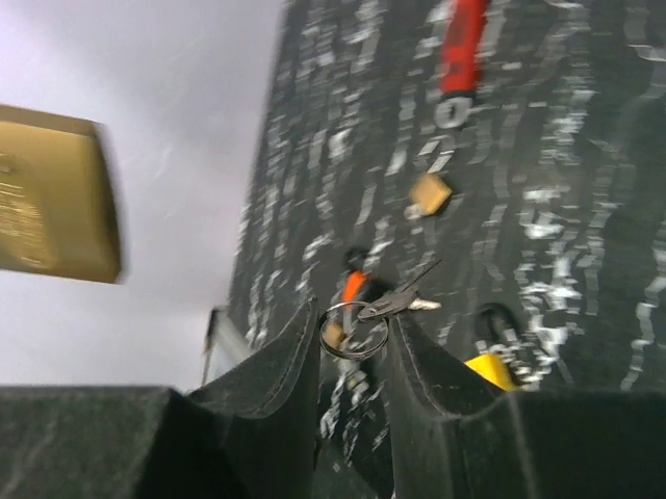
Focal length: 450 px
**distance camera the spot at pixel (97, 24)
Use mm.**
672 mm

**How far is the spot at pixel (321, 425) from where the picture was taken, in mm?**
571 mm

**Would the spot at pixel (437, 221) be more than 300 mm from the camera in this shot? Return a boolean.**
true

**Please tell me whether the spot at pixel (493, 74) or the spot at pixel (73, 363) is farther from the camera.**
the spot at pixel (73, 363)

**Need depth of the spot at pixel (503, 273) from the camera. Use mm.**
369 mm

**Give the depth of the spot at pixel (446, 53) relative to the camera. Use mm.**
427 mm

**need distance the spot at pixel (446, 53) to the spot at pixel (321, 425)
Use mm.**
454 mm

